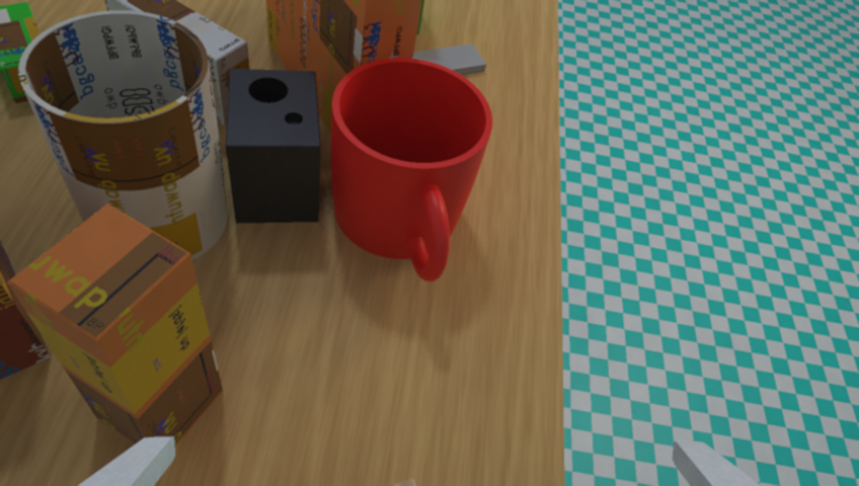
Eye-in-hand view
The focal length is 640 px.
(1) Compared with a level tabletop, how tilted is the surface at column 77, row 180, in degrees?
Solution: 89°
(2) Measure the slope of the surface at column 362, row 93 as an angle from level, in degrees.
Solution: 89°
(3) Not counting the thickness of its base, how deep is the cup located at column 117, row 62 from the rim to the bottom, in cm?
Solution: 10.6 cm
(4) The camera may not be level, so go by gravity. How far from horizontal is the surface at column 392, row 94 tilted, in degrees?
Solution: 89°
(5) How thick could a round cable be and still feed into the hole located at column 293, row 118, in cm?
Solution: 1.0 cm
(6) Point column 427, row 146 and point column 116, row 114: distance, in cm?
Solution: 17.8 cm
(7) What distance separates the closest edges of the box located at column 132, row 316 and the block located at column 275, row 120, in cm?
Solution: 8.8 cm
